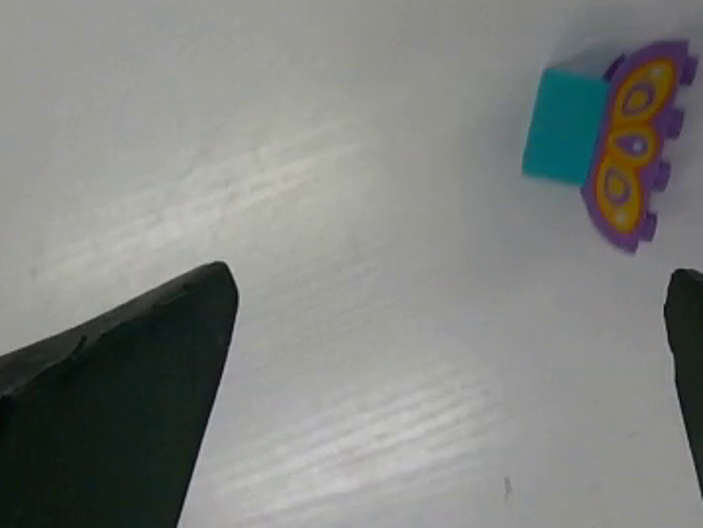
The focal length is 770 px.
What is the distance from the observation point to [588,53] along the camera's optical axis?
228 millimetres

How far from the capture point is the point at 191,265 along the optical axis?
276 mm

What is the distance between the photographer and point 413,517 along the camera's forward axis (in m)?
0.284

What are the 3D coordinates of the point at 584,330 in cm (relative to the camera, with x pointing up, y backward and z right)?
(-2.3, -25.2, 7.7)

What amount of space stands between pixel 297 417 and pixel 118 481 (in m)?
0.171

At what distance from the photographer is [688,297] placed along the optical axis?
0.420ft

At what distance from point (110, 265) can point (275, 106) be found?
3.22 inches

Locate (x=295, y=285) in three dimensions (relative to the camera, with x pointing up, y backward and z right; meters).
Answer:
(-0.007, -0.270, -0.018)

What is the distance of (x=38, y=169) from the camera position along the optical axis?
27.8 cm

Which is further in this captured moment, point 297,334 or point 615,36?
point 297,334

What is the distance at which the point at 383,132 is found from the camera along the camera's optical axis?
249 mm

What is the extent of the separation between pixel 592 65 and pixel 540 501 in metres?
0.152

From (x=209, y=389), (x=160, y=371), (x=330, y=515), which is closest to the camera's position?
(x=160, y=371)

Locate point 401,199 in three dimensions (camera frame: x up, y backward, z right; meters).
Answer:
(0.021, -0.254, 0.017)

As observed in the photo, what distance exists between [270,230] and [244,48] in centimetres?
6.1

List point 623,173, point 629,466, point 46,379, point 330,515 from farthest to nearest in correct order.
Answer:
point 330,515 > point 629,466 > point 623,173 > point 46,379

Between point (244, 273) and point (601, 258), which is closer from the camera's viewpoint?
point (601, 258)

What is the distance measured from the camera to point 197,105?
0.853ft

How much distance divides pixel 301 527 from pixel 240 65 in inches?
6.50

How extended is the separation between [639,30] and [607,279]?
81 millimetres

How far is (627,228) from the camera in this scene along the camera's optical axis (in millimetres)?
216

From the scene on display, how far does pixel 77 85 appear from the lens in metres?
0.267
